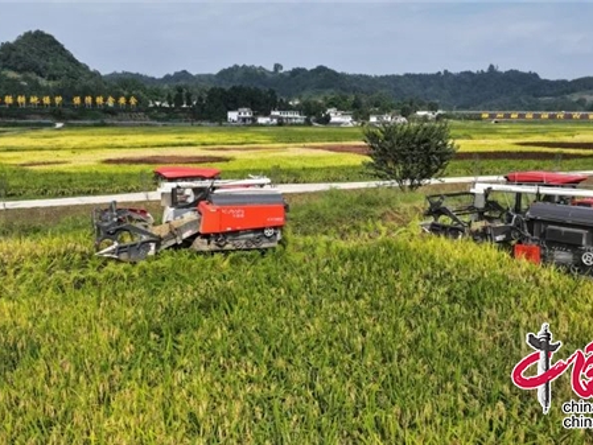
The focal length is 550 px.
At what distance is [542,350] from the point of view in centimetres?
589

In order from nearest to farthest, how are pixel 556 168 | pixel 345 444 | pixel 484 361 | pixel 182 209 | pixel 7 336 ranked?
pixel 345 444 < pixel 484 361 < pixel 7 336 < pixel 182 209 < pixel 556 168

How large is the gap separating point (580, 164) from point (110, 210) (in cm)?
3256

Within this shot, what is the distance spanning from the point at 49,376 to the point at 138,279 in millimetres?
4465

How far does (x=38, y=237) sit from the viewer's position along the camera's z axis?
1421cm

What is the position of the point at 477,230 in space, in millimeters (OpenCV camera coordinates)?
(3889, 171, 11724)

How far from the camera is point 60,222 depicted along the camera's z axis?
17.8 m

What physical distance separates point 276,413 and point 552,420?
8.19ft

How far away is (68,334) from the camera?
6.96 metres

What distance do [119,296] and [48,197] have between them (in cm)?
1709

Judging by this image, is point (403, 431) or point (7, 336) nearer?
point (403, 431)

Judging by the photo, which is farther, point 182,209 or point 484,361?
point 182,209

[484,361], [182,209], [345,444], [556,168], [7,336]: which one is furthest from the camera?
[556,168]

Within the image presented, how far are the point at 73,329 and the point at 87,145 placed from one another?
46.7m

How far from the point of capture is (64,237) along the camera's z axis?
1352 cm

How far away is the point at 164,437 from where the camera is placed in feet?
15.2

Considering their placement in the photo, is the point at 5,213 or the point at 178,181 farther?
the point at 5,213

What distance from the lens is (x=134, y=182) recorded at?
26697 mm

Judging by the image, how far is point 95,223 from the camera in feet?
38.4

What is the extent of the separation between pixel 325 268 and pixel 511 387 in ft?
15.5

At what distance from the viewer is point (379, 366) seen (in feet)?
19.1

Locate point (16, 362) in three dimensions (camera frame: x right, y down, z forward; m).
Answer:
(-3.20, 1.60, 6.30)

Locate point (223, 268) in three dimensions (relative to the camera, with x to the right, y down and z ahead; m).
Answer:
(-1.41, 0.90, 10.66)
